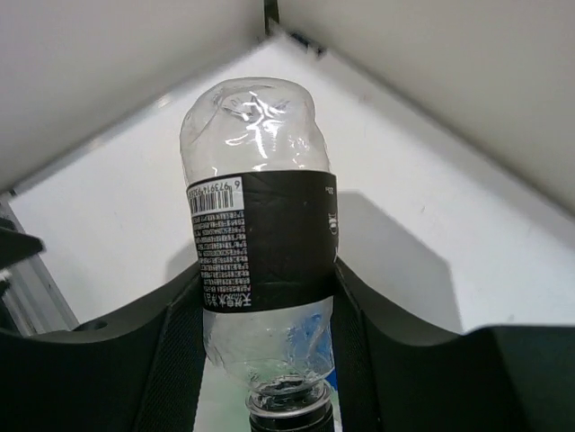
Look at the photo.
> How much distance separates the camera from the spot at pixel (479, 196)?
0.596 m
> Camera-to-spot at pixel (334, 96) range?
0.707 m
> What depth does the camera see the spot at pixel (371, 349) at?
0.063 m
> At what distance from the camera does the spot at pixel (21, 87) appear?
0.591 m
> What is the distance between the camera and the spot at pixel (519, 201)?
0.589 m
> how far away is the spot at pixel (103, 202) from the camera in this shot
0.617 m
